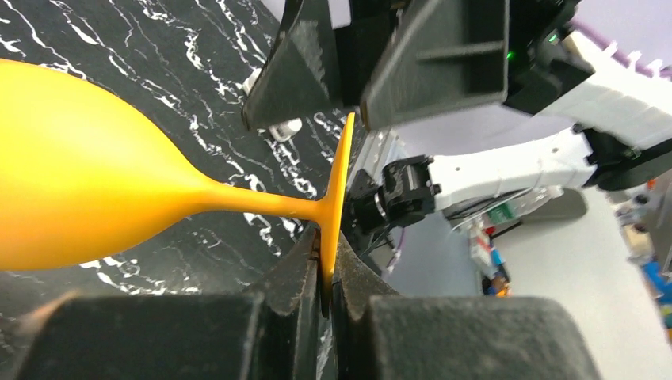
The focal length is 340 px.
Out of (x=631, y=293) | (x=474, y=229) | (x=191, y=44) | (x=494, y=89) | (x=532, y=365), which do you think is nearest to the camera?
(x=532, y=365)

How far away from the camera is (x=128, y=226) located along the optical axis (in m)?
0.119

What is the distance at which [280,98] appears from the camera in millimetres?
182

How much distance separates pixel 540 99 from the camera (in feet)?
0.892

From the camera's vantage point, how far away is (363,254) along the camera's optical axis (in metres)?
0.544

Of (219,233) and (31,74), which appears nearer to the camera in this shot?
(31,74)

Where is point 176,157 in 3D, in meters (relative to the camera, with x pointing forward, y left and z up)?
(0.126, 0.057, 0.013)

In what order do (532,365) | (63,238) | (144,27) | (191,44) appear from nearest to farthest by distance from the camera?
1. (532,365)
2. (63,238)
3. (144,27)
4. (191,44)

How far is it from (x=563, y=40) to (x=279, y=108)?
0.250 metres

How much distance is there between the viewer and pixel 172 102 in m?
0.407

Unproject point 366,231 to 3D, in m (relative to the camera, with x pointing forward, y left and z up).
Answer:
(0.540, -0.058, -0.060)

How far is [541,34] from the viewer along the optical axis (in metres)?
0.240

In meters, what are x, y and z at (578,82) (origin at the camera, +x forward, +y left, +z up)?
(0.280, -0.206, 0.092)

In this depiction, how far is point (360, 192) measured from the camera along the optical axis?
56.7 centimetres

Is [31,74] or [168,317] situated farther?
[31,74]

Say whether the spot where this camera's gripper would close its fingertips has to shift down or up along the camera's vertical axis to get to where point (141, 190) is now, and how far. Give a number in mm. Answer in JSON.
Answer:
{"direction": "up", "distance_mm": 19}

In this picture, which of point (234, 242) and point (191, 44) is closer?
point (234, 242)

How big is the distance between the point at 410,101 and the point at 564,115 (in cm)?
28.5

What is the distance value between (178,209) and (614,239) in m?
3.053

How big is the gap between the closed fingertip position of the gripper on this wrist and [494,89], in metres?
0.102

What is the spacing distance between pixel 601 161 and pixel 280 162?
40.9 cm

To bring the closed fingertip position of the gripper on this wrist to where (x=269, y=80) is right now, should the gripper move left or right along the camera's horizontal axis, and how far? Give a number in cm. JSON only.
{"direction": "left", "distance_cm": 2.9}

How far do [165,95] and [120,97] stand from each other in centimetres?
5.1

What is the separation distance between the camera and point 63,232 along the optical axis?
0.109 m

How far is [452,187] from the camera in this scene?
1.495 ft

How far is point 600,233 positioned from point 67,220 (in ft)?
10.243

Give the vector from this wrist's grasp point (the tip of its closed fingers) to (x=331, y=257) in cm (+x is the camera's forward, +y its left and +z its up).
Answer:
(-4.3, -0.3, -0.2)
